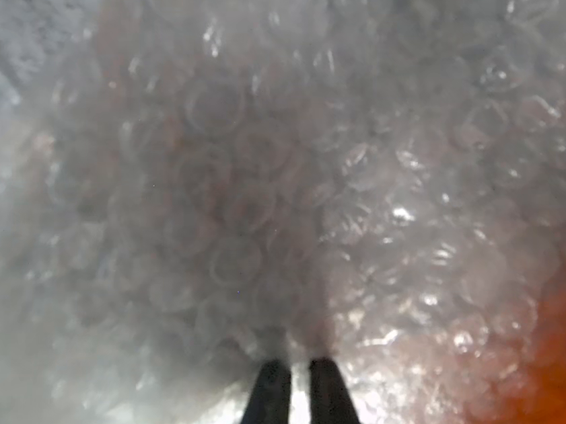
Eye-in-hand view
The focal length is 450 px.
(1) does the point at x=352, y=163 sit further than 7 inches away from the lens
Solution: No
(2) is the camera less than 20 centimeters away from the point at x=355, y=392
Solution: Yes
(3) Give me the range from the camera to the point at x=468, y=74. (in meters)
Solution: About 0.078 meters
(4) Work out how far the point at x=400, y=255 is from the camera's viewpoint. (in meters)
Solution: About 0.089 meters
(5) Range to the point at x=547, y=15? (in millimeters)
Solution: About 74 millimeters
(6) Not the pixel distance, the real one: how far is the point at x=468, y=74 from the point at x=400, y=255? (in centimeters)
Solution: About 3.4 centimeters
